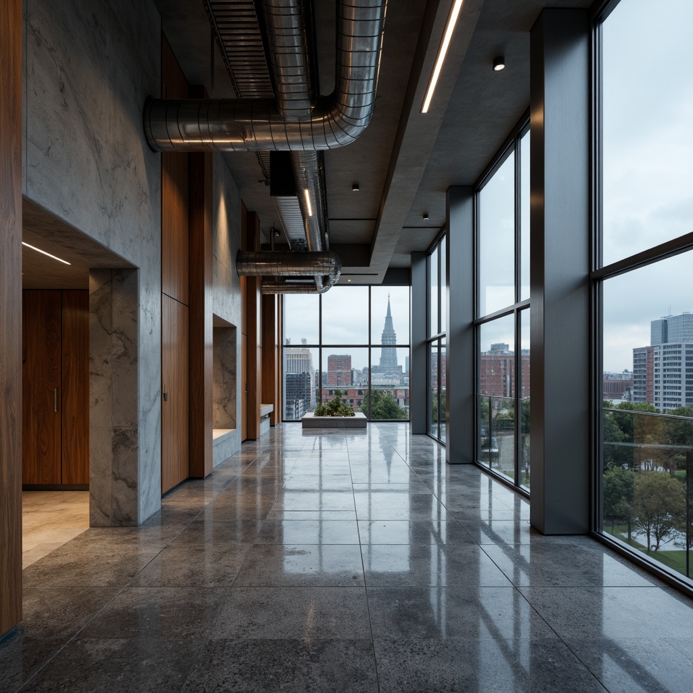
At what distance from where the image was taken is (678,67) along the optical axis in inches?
156

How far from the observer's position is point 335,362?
18.1 m

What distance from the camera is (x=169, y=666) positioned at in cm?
268

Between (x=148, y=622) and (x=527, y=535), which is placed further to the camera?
(x=527, y=535)

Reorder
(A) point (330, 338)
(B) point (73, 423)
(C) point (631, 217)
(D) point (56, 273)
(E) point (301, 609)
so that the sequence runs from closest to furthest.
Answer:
1. (E) point (301, 609)
2. (C) point (631, 217)
3. (D) point (56, 273)
4. (B) point (73, 423)
5. (A) point (330, 338)

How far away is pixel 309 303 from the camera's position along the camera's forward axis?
59.6 ft

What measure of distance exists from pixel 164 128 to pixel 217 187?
307cm

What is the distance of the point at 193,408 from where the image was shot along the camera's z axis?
7.48m

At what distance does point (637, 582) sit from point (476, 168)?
658cm

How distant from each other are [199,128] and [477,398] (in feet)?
20.7

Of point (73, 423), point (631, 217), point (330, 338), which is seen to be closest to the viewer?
point (631, 217)

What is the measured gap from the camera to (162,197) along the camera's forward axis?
6.13 metres

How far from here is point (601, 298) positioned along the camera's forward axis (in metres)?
4.89

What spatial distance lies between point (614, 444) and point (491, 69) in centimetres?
411

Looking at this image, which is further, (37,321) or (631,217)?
(37,321)

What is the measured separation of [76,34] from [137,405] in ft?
10.1

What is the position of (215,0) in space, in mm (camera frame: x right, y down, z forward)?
(-1060, -2802, 4379)

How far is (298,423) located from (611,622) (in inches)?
565

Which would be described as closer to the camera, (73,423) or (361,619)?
(361,619)

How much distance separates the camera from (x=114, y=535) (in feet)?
16.1

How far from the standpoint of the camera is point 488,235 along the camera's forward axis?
8.70 metres

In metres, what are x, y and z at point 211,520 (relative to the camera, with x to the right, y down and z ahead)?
(-1.36, 1.76, 5.46)

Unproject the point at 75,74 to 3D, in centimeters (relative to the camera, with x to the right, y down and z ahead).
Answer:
(-195, -195, 388)
